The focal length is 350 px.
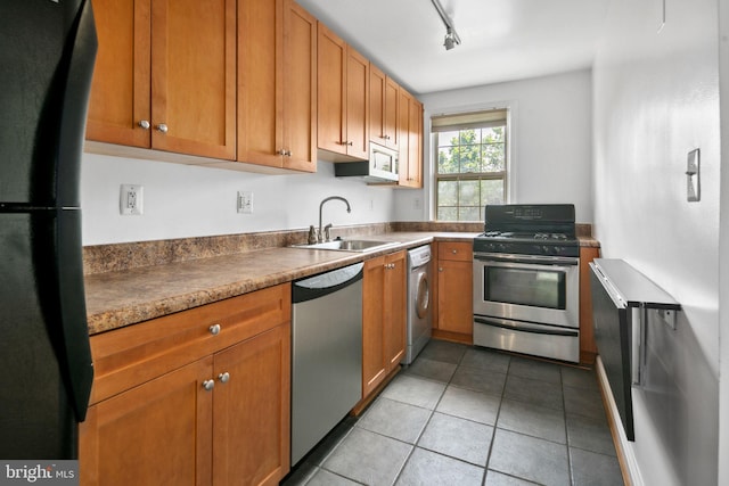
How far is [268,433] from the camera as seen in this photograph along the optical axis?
1331mm

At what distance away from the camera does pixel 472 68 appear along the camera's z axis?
10.5 ft

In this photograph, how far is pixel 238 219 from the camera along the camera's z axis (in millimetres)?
2004

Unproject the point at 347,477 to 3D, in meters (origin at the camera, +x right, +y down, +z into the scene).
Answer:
(-0.07, 1.03, 1.55)

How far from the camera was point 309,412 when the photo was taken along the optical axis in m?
1.54

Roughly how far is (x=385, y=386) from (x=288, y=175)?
156 centimetres

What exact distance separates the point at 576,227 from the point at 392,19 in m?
2.45

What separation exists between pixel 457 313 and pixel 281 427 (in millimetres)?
2133

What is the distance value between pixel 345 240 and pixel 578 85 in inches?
104

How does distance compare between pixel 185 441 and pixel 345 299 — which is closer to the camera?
pixel 185 441

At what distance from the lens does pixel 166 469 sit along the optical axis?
97 centimetres

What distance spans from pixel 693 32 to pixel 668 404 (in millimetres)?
983

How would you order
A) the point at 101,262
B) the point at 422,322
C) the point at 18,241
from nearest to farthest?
the point at 18,241 < the point at 101,262 < the point at 422,322

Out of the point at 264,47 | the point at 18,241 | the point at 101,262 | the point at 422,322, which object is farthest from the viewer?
the point at 422,322

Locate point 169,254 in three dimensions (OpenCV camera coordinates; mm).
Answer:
(-884, 52, 1603)

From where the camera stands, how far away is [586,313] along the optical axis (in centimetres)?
272

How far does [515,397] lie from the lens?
2.25 m

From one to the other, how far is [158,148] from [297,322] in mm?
832

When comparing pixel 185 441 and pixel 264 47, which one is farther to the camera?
pixel 264 47

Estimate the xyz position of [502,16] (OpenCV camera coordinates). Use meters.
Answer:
(0.91, -1.50, 2.34)

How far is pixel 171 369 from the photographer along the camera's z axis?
982 mm

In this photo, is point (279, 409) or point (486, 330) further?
point (486, 330)

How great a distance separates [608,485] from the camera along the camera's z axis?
1506 mm
